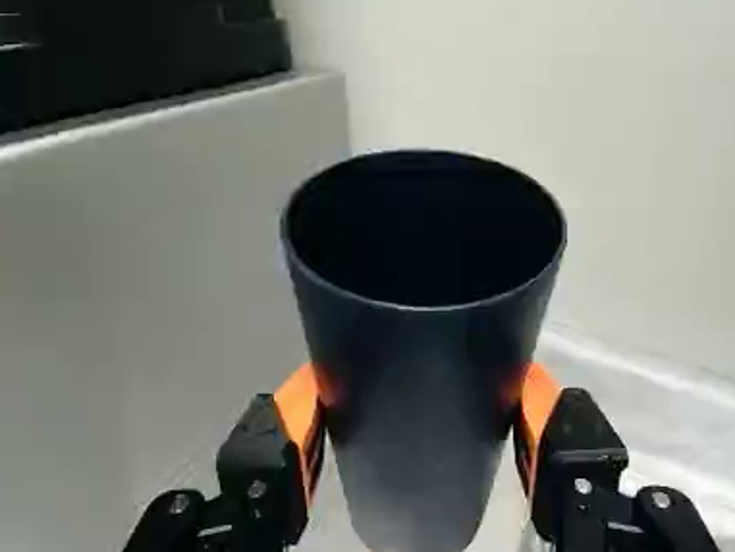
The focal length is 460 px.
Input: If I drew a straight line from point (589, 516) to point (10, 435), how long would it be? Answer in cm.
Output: 26.4 cm
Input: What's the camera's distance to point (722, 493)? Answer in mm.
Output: 367 mm
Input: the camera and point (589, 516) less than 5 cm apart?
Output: no
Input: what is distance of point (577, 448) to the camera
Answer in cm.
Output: 11.4 cm
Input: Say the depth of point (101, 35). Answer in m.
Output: 0.259 m
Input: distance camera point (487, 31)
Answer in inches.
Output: 14.0 in
